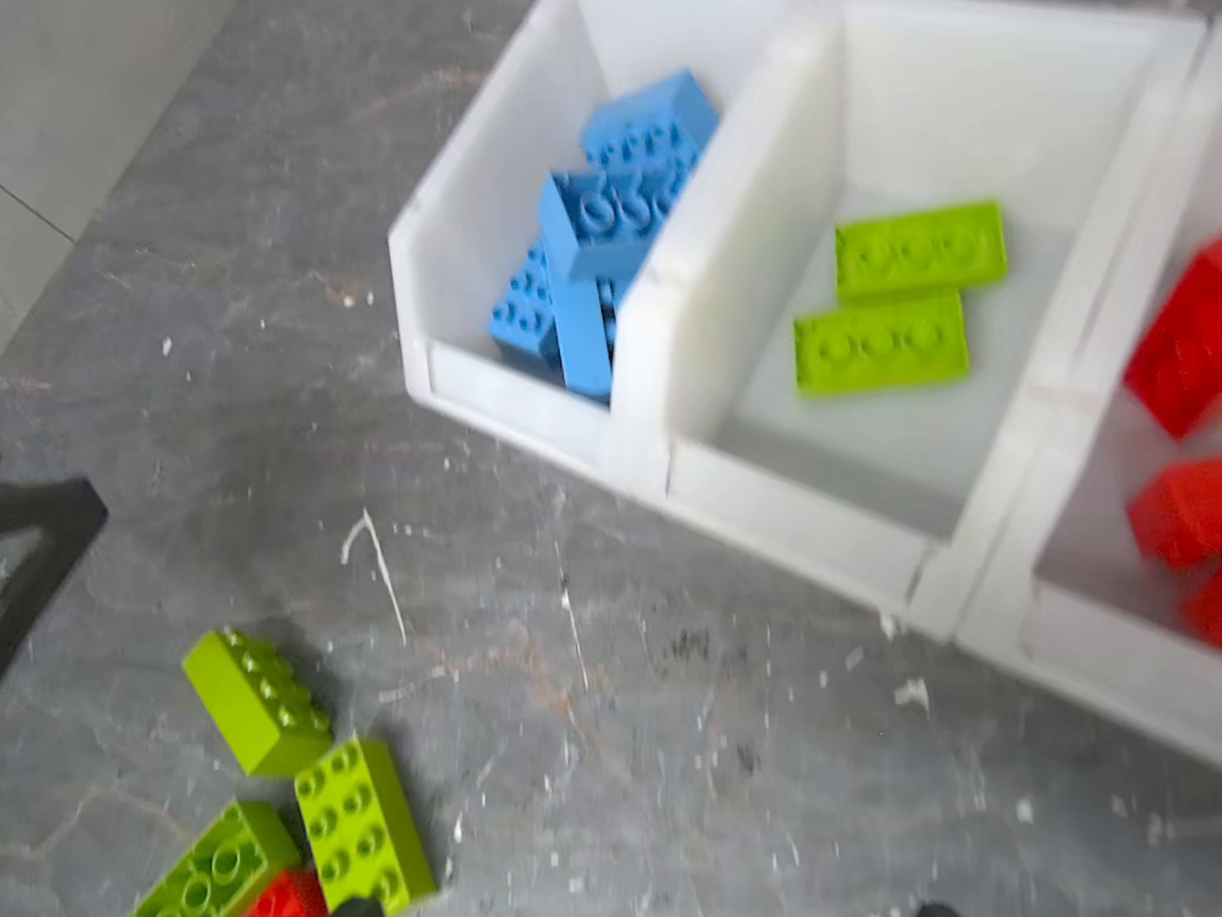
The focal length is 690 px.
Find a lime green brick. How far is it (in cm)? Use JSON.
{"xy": [358, 823], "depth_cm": 26.1}
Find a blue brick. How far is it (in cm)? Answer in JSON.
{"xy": [658, 125], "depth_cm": 28.9}
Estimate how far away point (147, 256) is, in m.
0.451
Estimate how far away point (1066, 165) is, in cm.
24.7
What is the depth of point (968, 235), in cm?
26.8
